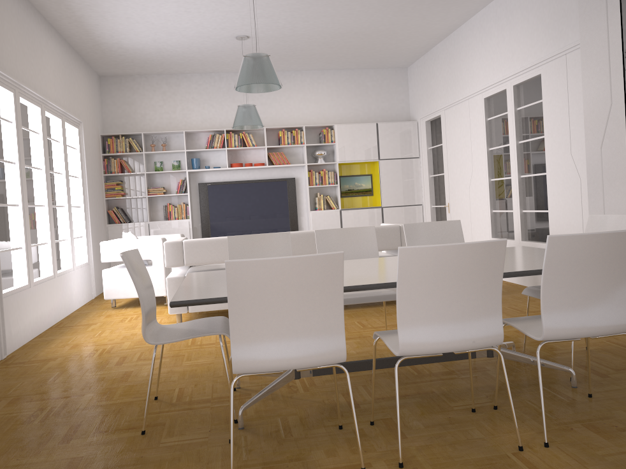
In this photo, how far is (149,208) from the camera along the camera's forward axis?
30.9ft

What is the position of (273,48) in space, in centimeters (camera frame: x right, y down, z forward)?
(-59, -279, 839)

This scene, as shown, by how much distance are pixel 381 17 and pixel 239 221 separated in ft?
13.6

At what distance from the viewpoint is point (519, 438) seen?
2.47 meters

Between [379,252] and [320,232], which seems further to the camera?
[379,252]

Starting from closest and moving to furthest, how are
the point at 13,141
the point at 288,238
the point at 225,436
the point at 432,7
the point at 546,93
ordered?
the point at 225,436 → the point at 288,238 → the point at 13,141 → the point at 546,93 → the point at 432,7

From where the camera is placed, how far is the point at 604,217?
371 cm

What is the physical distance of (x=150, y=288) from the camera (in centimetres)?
335

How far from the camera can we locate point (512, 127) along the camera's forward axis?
6.71m

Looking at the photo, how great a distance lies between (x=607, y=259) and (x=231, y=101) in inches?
321

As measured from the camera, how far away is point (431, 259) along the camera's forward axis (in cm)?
231

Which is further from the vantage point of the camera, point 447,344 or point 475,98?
point 475,98

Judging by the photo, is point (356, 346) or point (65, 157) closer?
point (356, 346)

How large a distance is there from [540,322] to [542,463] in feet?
2.26

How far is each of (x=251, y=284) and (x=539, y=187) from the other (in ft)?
16.4

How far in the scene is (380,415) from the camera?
2970mm

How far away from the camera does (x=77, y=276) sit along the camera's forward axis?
7.25m

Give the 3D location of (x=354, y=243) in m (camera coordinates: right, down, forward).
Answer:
(0.32, 0.07, 4.35)

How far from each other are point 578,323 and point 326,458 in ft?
4.13

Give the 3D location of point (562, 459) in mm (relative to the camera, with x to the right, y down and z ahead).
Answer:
(1034, 933, 2362)

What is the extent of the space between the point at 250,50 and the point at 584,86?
500 centimetres

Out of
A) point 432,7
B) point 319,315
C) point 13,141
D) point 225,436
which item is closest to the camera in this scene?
point 319,315

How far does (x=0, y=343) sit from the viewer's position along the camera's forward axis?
473 centimetres
